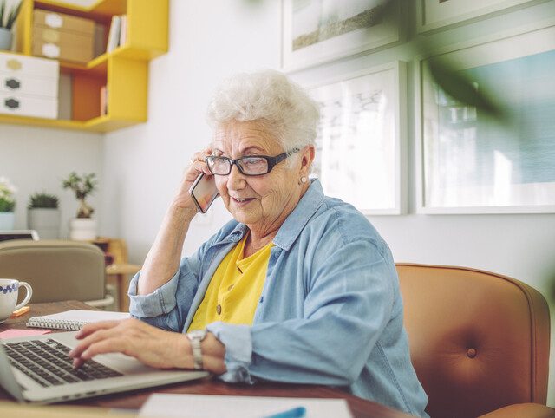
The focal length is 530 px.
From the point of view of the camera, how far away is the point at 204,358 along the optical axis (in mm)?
784

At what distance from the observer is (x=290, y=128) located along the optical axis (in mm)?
1218

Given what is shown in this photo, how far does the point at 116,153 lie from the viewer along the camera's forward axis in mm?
3760

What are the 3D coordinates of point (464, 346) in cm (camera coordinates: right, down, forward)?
(40, 29, 113)

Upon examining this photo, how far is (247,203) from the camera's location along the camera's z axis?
125cm

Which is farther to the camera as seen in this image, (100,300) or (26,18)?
(26,18)

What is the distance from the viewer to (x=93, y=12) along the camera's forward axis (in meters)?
3.51

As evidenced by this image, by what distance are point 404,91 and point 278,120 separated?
2.25 ft

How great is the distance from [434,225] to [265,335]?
1027 mm

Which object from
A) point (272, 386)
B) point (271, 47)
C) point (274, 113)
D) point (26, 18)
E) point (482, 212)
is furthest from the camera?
point (26, 18)

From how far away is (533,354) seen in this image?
1.03 meters

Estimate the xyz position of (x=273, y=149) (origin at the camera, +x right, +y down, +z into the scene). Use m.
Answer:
(-0.01, -0.13, 1.21)

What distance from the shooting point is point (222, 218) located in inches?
104

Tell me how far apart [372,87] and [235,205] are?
2.69 ft

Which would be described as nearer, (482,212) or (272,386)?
(272,386)

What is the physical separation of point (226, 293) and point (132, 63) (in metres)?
2.56

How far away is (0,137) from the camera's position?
3486 millimetres

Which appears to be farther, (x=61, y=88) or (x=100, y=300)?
(x=61, y=88)

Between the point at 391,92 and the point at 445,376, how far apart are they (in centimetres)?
96

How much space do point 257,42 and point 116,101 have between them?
120cm

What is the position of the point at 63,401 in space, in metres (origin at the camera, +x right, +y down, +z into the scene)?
(-0.26, 0.23, 0.65)

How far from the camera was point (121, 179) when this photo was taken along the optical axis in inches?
145

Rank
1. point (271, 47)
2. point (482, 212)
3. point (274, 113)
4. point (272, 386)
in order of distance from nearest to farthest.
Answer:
point (272, 386) < point (274, 113) < point (482, 212) < point (271, 47)
